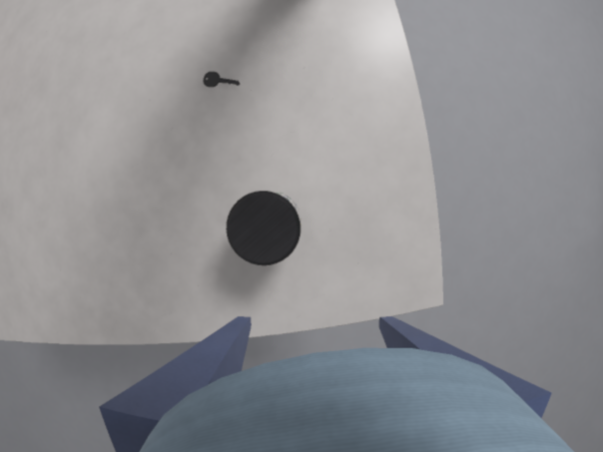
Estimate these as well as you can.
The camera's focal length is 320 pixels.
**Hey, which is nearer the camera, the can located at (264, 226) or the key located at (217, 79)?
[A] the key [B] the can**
[B] the can

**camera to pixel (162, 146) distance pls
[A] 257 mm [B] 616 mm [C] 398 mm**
[C] 398 mm

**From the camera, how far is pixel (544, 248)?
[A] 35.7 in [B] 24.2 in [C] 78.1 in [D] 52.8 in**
[D] 52.8 in

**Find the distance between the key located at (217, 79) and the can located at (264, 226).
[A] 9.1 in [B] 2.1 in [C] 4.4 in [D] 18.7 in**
[A] 9.1 in

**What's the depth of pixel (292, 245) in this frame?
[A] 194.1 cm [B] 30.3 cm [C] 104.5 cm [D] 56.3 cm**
[B] 30.3 cm

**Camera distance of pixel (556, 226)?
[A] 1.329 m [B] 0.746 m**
[A] 1.329 m

